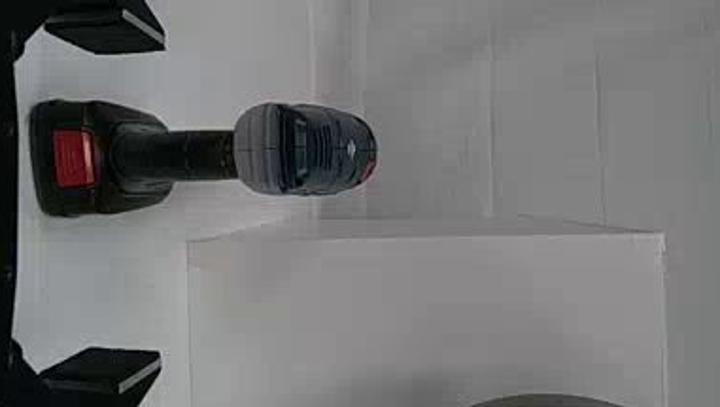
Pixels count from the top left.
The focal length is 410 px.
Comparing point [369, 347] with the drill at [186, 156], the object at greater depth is point [369, 347].
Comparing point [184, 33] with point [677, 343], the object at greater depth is point [677, 343].
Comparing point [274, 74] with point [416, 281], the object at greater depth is point [274, 74].
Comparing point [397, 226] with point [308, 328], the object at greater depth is point [397, 226].
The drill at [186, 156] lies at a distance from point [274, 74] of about 18.8 in.
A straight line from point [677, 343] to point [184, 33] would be 43.2 in long.
